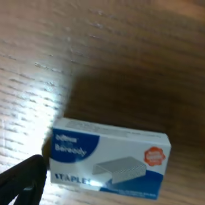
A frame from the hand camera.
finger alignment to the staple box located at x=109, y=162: left: 6 millimetres, up: 14 millimetres
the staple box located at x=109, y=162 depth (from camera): 79 millimetres
